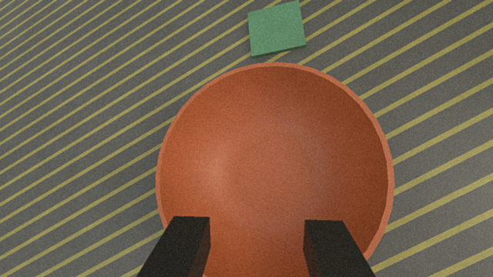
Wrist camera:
Robot, how far up or down in your own frame do you need to shift to line up with the tile?
1: down 9.6 centimeters
2: up 9.6 centimeters
=> 2
sideways and vertical correction to aim the gripper at the point at (7, 263)?
1: right 23.9 centimeters, then up 12.0 centimeters
2: left 23.9 centimeters, then down 12.0 centimeters
3: right 23.9 centimeters, then down 12.0 centimeters
4: left 23.9 centimeters, then up 12.0 centimeters
=> 2
Please report the distance between the fingertips and the bowl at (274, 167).
1: 29.9 centimeters
2: 10.4 centimeters
3: 17.6 centimeters
4: 50.6 centimeters
=> 2
Distance of the tile from the lens?
1: 72.7 centimeters
2: 39.6 centimeters
3: 11.8 centimeters
4: 21.6 centimeters
=> 4
How far is the tile laterally from where the fingertips are? (in centimetres)
=> Right 1.6 centimeters.
How far forward of the tool tip is the point at (228, 219), along the tool axis?
1: 8.3 centimeters
2: 1.1 centimeters
3: 4.3 centimeters
4: 2.2 centimeters
=> 1
How far must the end effector move forward until its tips are level with the point at (5, 127)?
1: 6.6 centimeters
2: 11.0 centimeters
3: 18.4 centimeters
4: 3.9 centimeters
=> 3
